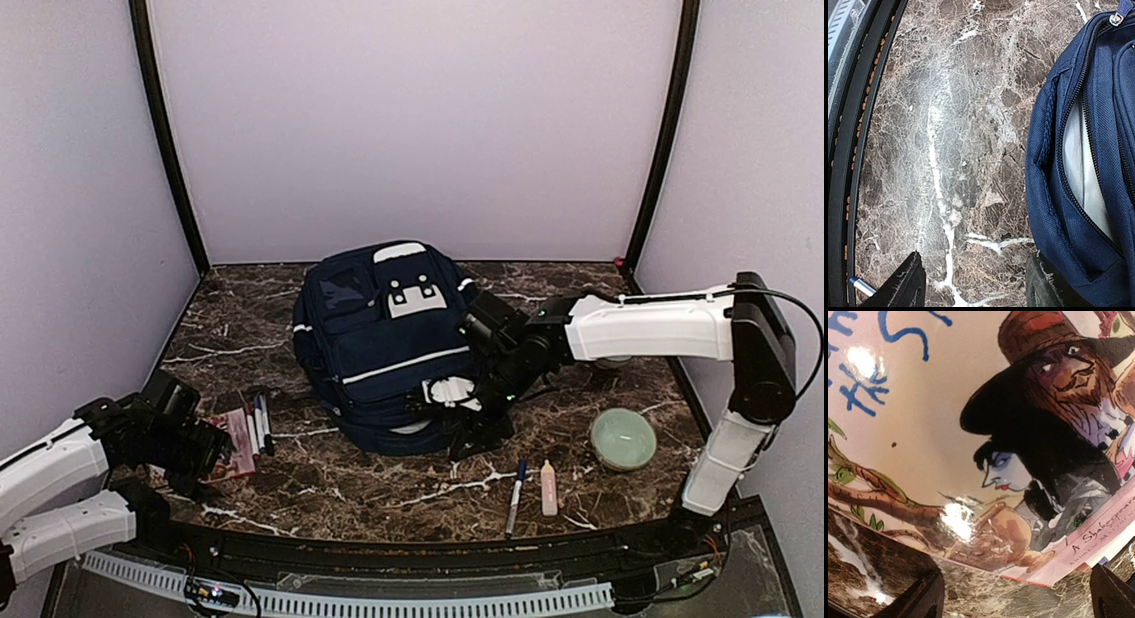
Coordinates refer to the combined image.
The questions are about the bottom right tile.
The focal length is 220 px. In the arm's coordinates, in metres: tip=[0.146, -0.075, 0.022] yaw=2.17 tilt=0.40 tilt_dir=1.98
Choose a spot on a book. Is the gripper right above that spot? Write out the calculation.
Book: at (1005, 439)
Spot straight below the gripper: (1007, 562)
Gap right in the image: about 0.000 m
Gap up in the image: about 0.065 m
Image right, in the arm's axes = (cos(yaw), sin(yaw)) = (cos(2.17), sin(2.17)) = (-0.564, 0.826)
Image up, in the arm's axes = (-sin(yaw), cos(yaw)) = (-0.826, -0.564)
Move = gap right * image right + gap up * image up = 0.000 * (-0.564, 0.826) + 0.065 * (-0.826, -0.564) = (-0.054, -0.037) m
Target = tip + move = (0.146, -0.075) + (-0.054, -0.037) = (0.092, -0.112) m
Length of the move = sqrt((-0.054)^2 + (-0.037)^2) = 0.065 m
Lined up (within 0.02 m)? 0.065 >= 0.02, so no
